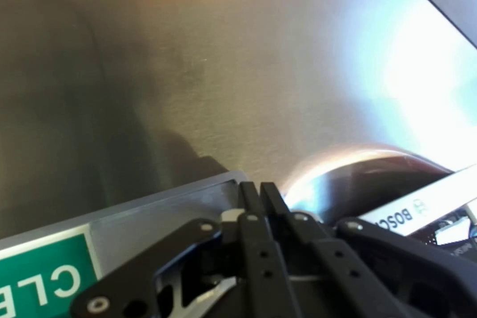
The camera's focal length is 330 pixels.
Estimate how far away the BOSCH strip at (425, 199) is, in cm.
20.7
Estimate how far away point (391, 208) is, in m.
0.20
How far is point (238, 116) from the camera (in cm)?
22.1
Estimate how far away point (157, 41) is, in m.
0.24
